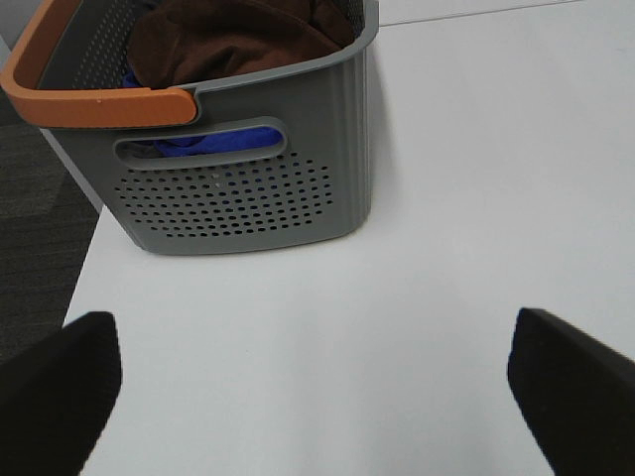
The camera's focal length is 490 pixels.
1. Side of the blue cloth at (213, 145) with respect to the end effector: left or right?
Left.
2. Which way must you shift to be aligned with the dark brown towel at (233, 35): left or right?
Left.
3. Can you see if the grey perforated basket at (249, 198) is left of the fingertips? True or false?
True.
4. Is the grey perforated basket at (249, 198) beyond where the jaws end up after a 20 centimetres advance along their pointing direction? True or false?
True.
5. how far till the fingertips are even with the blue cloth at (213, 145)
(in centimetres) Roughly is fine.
Approx. 25 centimetres.
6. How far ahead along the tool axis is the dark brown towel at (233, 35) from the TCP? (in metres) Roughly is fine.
Approx. 0.42 metres.
